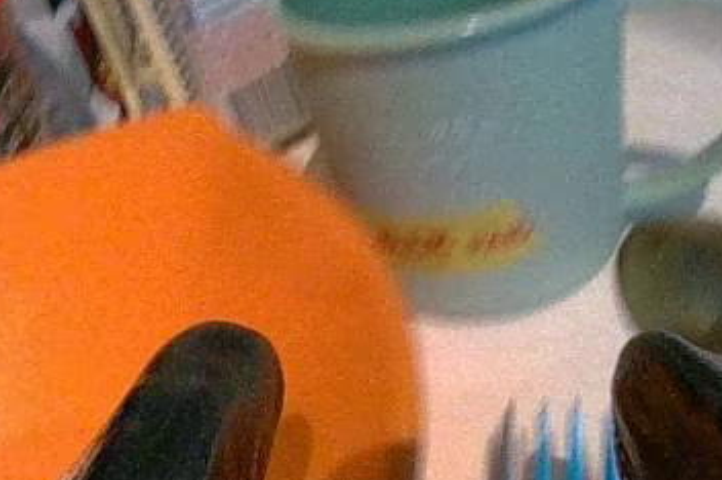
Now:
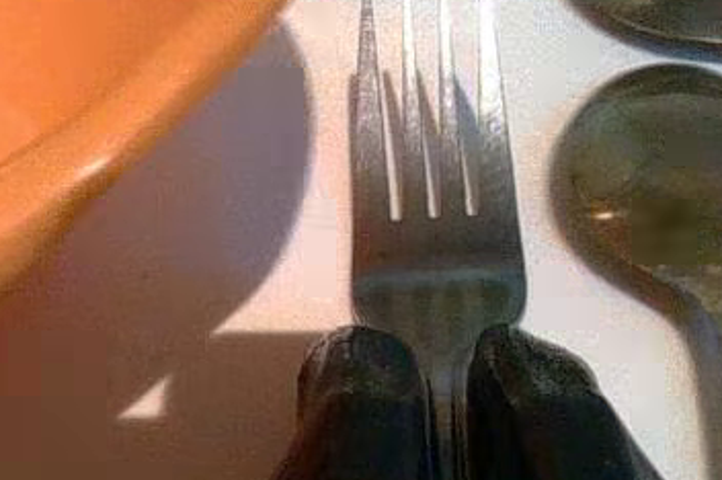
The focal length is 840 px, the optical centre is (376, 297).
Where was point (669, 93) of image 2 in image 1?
out of view
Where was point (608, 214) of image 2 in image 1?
out of view
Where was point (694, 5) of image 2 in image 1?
out of view
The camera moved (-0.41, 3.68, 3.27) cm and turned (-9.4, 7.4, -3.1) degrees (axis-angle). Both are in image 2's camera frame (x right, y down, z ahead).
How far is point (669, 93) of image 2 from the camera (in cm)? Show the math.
Same point in image 1: out of view, so can't triangulate
Estimated depth ≈ 14.1 cm
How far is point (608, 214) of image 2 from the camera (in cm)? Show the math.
Same point in image 1: out of view, so can't triangulate
Estimated depth ≈ 12.3 cm
